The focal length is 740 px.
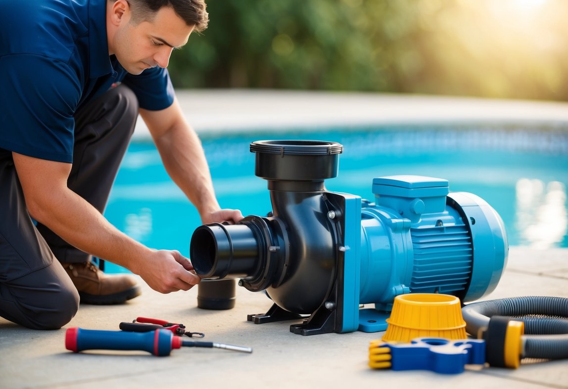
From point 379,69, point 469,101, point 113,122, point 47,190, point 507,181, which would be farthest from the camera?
point 379,69

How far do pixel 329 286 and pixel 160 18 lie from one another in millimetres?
962

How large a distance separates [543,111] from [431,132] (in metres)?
2.11

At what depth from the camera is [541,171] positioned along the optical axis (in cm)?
856

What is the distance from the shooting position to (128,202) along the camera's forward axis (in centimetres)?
617

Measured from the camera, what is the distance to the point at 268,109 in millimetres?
9403

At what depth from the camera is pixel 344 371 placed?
1.95m

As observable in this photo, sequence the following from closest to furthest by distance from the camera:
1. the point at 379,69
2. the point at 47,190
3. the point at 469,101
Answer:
the point at 47,190 → the point at 469,101 → the point at 379,69

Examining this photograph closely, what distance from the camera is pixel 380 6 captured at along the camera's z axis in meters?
15.0

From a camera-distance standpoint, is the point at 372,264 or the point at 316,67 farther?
the point at 316,67

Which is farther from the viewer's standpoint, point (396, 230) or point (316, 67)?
point (316, 67)

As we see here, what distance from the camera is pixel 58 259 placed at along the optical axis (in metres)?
2.70

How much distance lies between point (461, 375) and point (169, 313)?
1.10 metres

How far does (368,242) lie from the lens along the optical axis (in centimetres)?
233

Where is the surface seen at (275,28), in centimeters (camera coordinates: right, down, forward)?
(-16, -308, 1365)

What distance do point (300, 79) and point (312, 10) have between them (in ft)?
4.68

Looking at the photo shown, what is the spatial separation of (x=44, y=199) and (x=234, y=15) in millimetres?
12007

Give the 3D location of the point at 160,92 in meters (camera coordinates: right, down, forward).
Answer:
(-0.47, -0.39, 2.80)

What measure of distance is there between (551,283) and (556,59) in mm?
12769

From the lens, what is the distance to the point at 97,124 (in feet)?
8.86

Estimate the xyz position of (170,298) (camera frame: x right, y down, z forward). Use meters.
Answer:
(-0.44, 0.40, 2.83)

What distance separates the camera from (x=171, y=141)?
113 inches

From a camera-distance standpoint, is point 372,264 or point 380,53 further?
point 380,53
